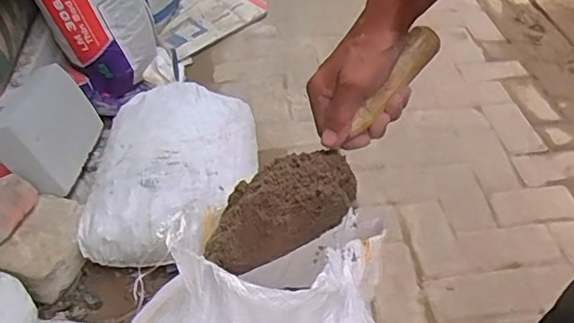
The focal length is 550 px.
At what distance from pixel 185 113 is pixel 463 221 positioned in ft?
2.169

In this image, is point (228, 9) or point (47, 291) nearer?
point (47, 291)

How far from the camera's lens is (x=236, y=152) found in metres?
1.196

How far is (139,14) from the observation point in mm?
1449

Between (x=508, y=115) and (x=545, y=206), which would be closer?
(x=545, y=206)

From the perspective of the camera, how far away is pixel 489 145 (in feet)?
4.548

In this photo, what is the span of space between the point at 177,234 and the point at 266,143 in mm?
909

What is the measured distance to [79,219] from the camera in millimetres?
1078

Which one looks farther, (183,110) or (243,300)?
(183,110)

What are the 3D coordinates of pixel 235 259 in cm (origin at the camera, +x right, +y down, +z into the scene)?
(-4.2, 8.0, 45.4)

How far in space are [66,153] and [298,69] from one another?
69.5 cm

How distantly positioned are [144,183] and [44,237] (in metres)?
0.211

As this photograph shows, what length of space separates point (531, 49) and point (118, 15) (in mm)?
1231

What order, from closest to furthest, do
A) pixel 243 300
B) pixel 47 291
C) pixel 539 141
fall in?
1. pixel 243 300
2. pixel 47 291
3. pixel 539 141

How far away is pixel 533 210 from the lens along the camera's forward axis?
48.74 inches

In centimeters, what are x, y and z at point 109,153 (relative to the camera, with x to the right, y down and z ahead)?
(-36.9, -1.7, 114.9)

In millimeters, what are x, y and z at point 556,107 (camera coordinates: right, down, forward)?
(733, -146, 1505)

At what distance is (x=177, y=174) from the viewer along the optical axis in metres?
1.100

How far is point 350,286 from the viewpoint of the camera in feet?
1.807

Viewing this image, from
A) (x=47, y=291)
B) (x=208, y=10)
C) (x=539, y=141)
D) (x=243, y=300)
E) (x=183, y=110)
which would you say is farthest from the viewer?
(x=208, y=10)

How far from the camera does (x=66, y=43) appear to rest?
1.380 m

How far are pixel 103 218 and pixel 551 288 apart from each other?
0.879 metres

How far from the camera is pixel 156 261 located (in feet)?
3.611
